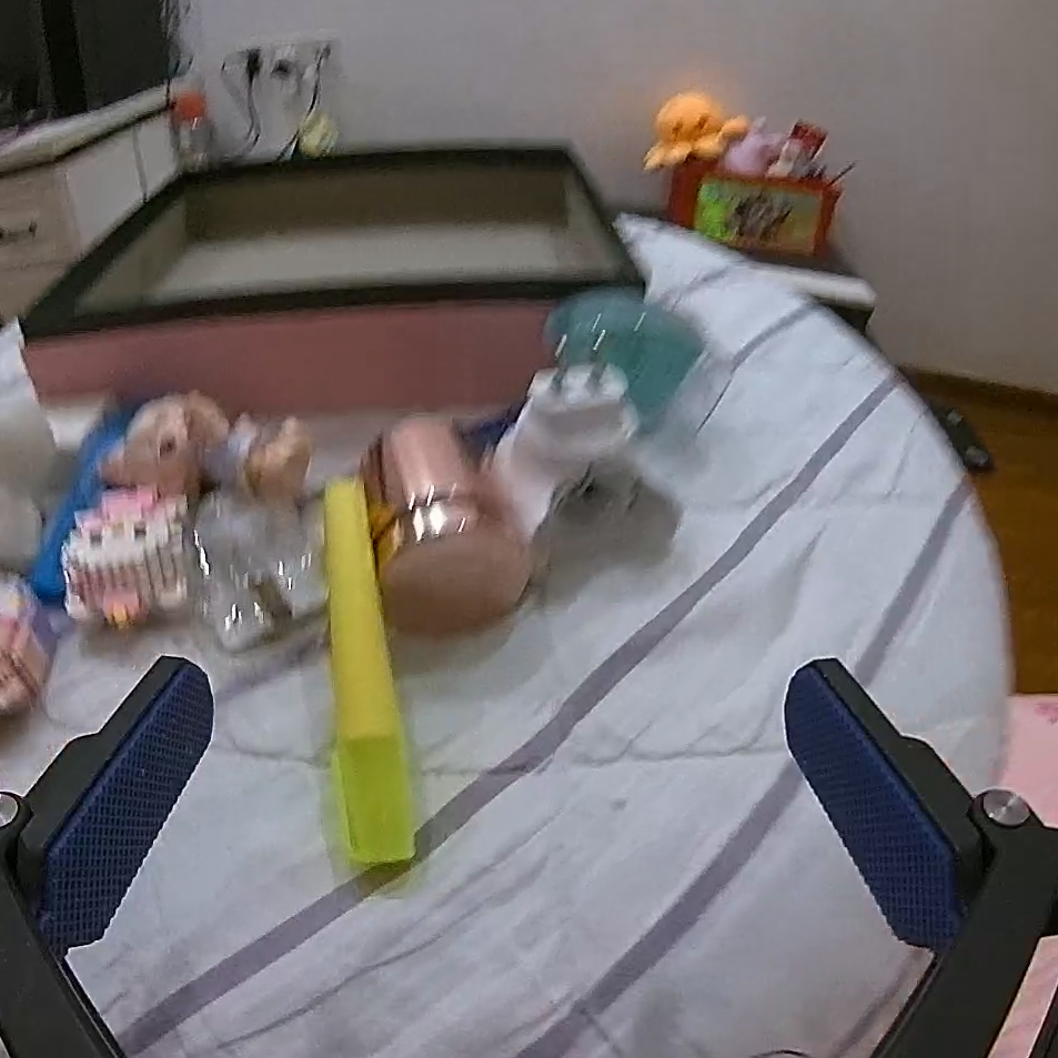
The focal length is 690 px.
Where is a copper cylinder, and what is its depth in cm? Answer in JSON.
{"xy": [455, 564], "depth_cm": 18.8}
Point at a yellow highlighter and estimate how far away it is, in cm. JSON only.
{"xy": [370, 765], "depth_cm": 14.6}
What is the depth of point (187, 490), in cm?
23.1
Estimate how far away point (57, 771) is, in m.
0.069
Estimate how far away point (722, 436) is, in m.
0.272
